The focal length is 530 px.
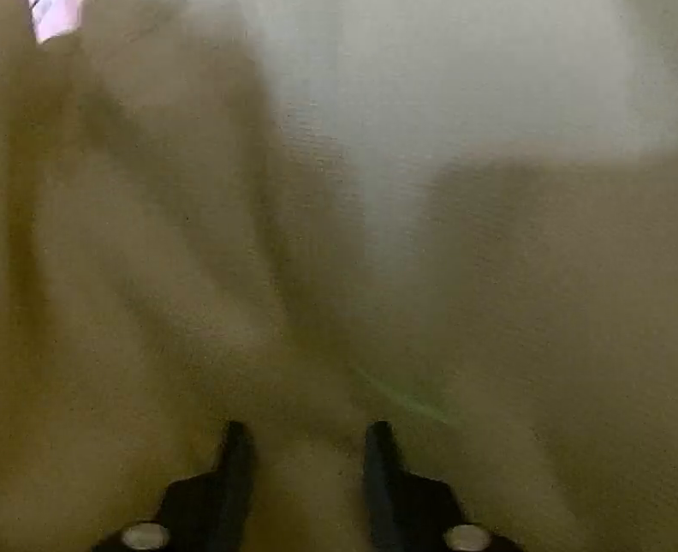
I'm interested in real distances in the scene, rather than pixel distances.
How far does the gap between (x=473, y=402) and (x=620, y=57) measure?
0.09 meters

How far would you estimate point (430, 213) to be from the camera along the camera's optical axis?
0.12 metres

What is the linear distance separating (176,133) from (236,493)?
10.8 centimetres

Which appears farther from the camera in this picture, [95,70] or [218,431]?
[95,70]

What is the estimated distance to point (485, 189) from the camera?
11.5 cm

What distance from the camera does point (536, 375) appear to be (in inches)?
4.00

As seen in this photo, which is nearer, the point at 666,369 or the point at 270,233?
the point at 666,369

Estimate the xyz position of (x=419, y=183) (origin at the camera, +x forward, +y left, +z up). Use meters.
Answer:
(0.123, -0.019, 0.022)

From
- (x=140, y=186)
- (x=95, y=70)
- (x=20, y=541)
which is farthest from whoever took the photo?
(x=95, y=70)

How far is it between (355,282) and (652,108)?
0.262 feet

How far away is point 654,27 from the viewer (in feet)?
0.33

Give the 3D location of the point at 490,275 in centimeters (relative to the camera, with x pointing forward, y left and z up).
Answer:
(11.1, -3.2, 0.0)

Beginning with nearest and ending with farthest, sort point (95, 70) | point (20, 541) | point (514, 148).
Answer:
point (20, 541) → point (514, 148) → point (95, 70)

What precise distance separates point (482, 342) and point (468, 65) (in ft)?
0.22

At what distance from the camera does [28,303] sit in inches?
4.89

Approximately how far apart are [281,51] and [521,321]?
0.11 meters

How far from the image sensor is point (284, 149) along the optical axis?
0.469 feet

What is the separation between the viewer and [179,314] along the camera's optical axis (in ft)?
0.42

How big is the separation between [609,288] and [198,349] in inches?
3.65

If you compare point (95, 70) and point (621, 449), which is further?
point (95, 70)

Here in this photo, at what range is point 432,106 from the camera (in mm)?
125

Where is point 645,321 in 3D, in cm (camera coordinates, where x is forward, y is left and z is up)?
(9.2, -5.9, -0.8)

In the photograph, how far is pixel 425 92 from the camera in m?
0.13
